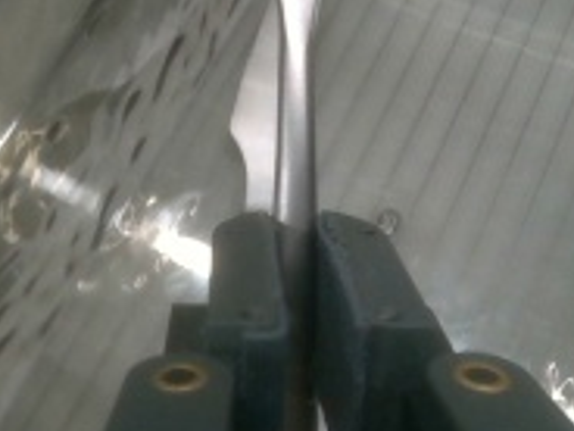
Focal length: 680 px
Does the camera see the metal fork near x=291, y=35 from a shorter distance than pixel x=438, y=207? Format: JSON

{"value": true}

